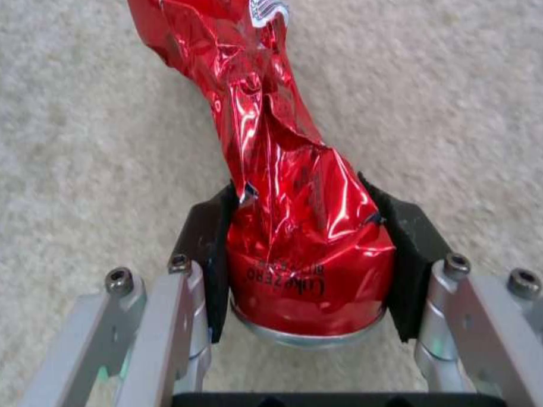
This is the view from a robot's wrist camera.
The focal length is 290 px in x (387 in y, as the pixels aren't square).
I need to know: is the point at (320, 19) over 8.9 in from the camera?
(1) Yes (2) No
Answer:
2
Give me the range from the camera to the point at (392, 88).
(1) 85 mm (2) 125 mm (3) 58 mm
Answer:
2
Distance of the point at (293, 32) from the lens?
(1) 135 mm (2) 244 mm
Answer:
1
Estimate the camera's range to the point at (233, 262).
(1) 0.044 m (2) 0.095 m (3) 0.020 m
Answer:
2
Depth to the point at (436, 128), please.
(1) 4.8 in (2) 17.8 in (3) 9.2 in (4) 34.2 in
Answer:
1
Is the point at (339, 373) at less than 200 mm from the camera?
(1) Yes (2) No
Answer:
1
